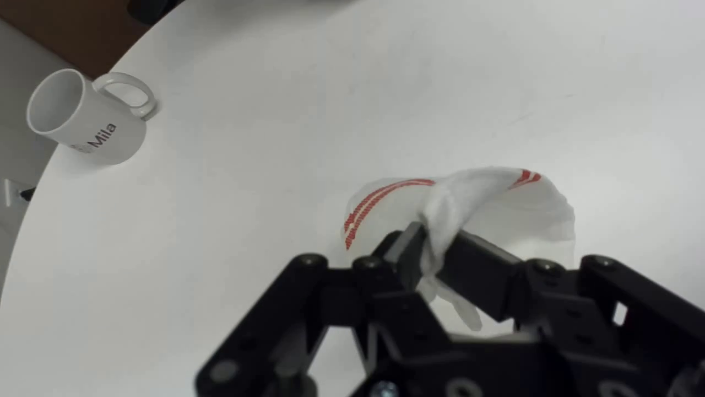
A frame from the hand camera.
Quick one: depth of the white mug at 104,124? 480 mm
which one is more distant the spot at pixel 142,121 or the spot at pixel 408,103 the spot at pixel 142,121
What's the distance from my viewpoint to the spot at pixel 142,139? 538 mm
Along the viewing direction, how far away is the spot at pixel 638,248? 349 mm
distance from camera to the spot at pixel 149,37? 603 mm
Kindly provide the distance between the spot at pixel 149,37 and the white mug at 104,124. 196 mm
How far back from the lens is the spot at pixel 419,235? 152 mm
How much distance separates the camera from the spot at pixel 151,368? 440 mm
